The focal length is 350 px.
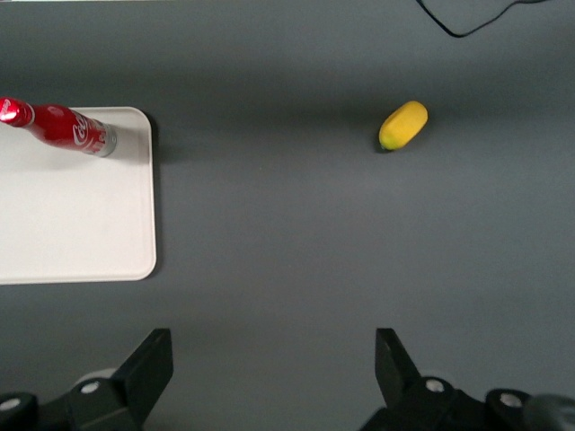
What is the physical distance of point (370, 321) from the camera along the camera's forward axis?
56.7 cm

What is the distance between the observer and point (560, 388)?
593mm

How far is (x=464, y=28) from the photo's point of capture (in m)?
0.552

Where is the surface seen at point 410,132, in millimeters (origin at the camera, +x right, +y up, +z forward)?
(175, 123, 510)

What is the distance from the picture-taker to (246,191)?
54.6cm

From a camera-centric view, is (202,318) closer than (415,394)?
No

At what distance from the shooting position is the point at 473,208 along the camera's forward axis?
1.862 feet

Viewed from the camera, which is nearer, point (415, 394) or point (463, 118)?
point (415, 394)

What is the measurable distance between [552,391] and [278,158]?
615 mm

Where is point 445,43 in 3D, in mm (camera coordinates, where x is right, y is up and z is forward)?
(247, 277, 552)

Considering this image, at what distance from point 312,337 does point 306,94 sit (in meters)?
0.389

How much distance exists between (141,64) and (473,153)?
0.544 metres

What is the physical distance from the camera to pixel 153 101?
53.0 centimetres

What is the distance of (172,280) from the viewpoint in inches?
21.53

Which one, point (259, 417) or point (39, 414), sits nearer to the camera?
point (39, 414)

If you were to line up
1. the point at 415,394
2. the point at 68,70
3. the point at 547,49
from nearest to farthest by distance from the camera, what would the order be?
the point at 415,394 → the point at 68,70 → the point at 547,49

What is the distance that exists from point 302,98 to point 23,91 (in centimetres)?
42.3

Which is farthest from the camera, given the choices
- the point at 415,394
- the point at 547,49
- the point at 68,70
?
the point at 547,49

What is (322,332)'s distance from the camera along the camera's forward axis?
1.850ft

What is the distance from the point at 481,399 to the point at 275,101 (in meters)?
0.606

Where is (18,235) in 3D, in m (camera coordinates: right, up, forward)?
(-0.423, -0.031, 0.530)

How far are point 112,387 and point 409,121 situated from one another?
502 millimetres

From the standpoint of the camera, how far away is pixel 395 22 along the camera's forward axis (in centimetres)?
54.5
